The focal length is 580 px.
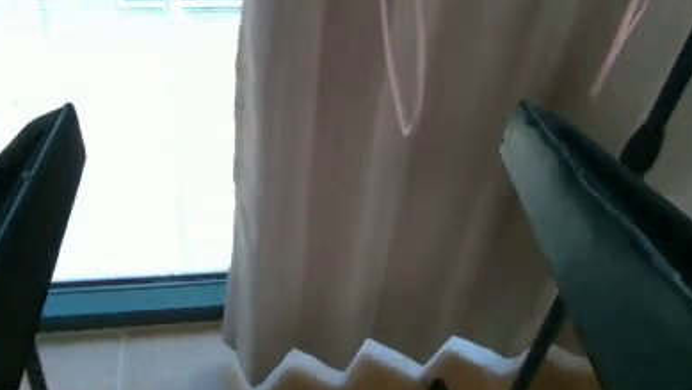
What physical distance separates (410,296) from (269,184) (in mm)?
476

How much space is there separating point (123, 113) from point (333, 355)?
676 mm

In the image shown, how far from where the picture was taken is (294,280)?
1119 millimetres

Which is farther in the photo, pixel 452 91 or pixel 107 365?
pixel 107 365

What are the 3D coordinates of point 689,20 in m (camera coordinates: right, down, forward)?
(0.488, -0.253, 0.892)

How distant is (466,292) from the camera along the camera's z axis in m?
1.264

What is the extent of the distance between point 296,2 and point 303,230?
42.9 centimetres

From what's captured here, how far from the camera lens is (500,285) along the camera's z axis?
130.7 centimetres

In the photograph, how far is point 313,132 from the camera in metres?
0.886

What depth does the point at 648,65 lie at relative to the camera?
0.932 metres

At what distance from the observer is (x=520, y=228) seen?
1188 mm

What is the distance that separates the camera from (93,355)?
4.197ft

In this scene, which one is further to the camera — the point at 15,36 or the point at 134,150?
the point at 134,150

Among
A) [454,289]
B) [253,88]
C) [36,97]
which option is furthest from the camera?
[454,289]

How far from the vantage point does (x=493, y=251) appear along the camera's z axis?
121.5 cm

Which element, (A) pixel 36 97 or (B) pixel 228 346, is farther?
(B) pixel 228 346

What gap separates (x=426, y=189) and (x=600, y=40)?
1.160 feet

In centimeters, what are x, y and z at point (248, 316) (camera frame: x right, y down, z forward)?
(-19.4, 23.7, 113.9)

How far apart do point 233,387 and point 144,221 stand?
1.371 ft

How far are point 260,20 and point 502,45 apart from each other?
35.1 cm

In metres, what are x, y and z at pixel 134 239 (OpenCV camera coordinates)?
(-0.487, 0.104, 1.288)

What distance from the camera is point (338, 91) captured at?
846 millimetres

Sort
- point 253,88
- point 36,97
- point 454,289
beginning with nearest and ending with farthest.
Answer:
point 253,88 → point 36,97 → point 454,289
